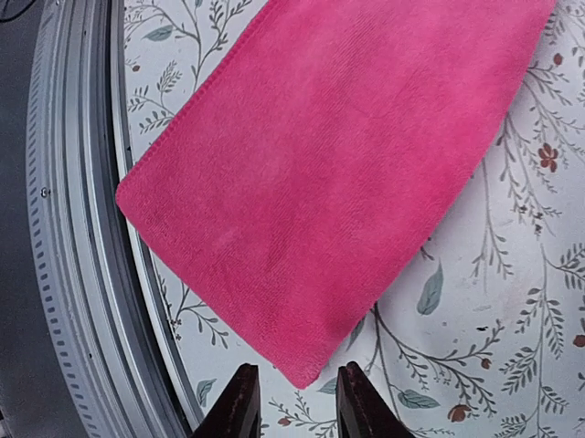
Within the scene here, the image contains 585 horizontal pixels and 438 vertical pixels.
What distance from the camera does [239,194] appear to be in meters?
0.157

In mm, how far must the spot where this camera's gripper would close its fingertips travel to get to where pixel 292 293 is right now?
57

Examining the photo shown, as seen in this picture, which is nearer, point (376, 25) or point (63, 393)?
point (376, 25)

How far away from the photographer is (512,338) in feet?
0.406

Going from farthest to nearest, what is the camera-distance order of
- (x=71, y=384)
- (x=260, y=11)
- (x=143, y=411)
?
(x=71, y=384) > (x=143, y=411) > (x=260, y=11)

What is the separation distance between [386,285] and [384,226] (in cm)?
2.6

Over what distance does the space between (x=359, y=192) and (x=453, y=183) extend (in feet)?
0.142

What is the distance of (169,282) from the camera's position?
0.183 m

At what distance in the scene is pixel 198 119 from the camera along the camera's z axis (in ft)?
0.541

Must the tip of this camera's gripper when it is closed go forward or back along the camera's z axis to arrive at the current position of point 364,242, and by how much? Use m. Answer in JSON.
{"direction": "forward", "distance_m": 0.045}

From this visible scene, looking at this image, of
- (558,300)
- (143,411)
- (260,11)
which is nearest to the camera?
(558,300)

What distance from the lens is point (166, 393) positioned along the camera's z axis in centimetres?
20.5

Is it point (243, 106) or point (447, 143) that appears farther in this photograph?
point (243, 106)

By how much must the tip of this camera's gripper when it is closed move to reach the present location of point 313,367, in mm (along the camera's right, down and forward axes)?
(9, 23, 50)

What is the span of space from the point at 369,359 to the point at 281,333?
47 millimetres

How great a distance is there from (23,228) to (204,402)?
26.9 cm

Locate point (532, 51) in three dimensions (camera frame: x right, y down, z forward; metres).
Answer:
(0.122, -0.085, 0.112)

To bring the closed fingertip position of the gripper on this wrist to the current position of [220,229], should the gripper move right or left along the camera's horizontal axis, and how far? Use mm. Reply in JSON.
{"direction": "left", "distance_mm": 39}

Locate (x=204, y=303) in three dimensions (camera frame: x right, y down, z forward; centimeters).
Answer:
(-5.3, 5.2, 17.5)

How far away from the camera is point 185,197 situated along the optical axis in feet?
0.536

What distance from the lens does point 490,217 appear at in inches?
5.15

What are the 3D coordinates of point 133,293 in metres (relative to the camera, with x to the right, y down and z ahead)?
(-0.125, 0.060, 0.216)

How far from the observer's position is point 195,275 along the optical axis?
6.32 inches

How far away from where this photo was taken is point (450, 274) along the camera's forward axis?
13.6 cm

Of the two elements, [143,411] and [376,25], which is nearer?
[376,25]

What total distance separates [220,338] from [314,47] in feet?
0.559

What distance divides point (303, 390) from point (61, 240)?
23.2cm
